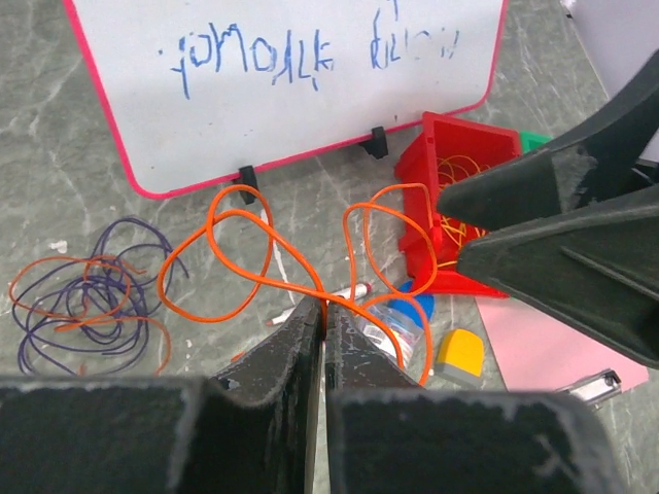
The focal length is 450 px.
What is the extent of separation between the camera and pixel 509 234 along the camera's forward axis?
0.495 feet

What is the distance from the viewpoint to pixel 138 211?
0.412 metres

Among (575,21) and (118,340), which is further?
(575,21)

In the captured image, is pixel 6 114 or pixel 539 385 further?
pixel 539 385

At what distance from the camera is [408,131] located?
21.30 inches

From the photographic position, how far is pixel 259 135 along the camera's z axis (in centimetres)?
41.3

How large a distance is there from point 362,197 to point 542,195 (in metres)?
0.304

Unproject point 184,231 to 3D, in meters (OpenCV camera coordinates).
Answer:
(-0.134, -0.015, 0.419)

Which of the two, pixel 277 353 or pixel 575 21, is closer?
pixel 277 353

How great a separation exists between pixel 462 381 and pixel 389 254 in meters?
0.150

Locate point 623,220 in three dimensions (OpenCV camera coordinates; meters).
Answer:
(0.095, -0.008, 0.139)

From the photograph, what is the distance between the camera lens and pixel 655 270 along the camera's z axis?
14.8 cm

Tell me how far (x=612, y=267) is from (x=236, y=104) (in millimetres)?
324

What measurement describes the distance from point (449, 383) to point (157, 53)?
0.401m

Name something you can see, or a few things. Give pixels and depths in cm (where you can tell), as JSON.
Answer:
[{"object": "whiteboard", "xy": [290, 62], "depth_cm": 39.1}, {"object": "orange cable", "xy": [270, 242]}, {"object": "red bin", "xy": [419, 165], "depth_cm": 45.9}]

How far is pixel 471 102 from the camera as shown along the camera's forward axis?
1.738 ft

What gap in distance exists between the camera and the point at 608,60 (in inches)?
29.07

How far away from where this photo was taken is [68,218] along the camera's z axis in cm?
39.2
